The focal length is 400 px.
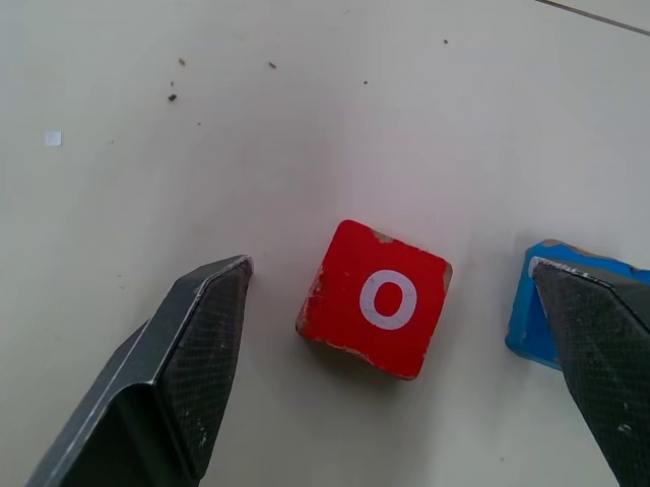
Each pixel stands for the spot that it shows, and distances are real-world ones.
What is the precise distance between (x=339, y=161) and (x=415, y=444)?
0.246 ft

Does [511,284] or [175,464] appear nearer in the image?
[175,464]

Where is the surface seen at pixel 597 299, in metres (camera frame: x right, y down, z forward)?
(0.051, 0.011, 0.073)

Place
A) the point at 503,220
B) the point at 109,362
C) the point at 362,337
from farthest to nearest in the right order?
the point at 503,220 → the point at 362,337 → the point at 109,362

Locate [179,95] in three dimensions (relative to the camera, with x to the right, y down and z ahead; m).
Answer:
(-0.040, -0.041, 0.112)

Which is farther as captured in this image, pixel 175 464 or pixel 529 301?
pixel 529 301

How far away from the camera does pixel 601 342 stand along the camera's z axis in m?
0.07

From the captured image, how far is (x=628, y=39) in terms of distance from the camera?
142mm

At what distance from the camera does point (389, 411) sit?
0.10 m

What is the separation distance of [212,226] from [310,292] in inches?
1.22

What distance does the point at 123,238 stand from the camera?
0.10 m

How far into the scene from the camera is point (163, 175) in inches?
4.14

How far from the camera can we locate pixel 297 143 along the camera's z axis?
0.11 meters

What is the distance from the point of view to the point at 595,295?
74 mm

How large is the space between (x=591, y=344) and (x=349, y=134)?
0.08 metres

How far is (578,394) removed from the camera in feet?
0.25

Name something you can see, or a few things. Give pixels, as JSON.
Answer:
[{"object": "blue block", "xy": [538, 315]}]
